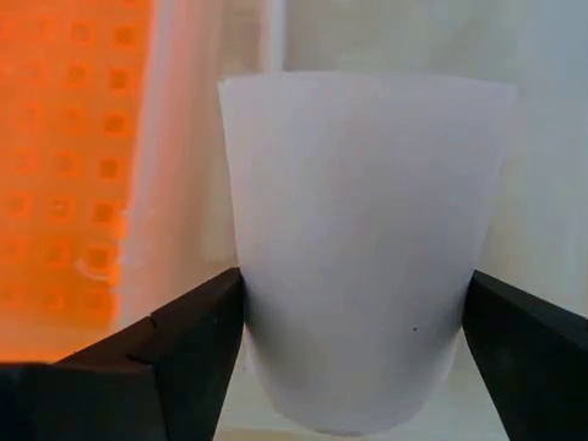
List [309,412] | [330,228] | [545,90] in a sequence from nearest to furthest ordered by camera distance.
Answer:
[330,228], [309,412], [545,90]

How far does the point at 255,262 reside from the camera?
0.298 feet

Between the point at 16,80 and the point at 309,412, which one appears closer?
the point at 309,412

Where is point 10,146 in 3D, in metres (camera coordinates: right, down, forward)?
(-0.108, -0.028, 0.157)

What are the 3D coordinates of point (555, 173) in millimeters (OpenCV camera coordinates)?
(100, -18, 145)

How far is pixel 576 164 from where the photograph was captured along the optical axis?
14.5 centimetres

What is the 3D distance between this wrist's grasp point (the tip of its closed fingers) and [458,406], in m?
0.072

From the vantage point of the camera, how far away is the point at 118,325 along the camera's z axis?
0.492ft

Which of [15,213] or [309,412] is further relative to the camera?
[15,213]

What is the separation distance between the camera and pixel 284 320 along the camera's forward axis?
3.56 inches

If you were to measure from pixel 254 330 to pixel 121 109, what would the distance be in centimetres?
10.4

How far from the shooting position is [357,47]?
0.499 ft

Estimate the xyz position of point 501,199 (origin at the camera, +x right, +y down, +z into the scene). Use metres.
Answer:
(0.079, -0.008, 0.146)

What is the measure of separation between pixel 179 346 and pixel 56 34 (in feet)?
0.479

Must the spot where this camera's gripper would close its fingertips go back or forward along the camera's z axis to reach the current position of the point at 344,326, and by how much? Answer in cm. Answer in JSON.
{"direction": "back", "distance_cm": 2.4}

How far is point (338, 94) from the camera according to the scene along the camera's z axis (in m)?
0.067

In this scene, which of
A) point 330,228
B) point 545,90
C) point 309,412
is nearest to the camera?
point 330,228

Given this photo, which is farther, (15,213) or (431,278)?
(15,213)

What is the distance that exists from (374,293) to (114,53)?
5.43 inches

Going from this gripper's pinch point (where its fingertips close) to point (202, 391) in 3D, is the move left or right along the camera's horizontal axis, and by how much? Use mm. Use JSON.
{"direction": "left", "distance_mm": 35}

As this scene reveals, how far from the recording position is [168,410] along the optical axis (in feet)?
0.225

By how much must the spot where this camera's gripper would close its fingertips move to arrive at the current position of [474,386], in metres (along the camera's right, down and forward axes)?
(0.049, 0.040, 0.030)

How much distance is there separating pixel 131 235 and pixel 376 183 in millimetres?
110

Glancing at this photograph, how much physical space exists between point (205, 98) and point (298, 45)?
4.1 cm

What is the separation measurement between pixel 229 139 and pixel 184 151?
0.062 metres

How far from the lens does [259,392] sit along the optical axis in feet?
0.480

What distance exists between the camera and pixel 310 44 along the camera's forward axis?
0.153 metres
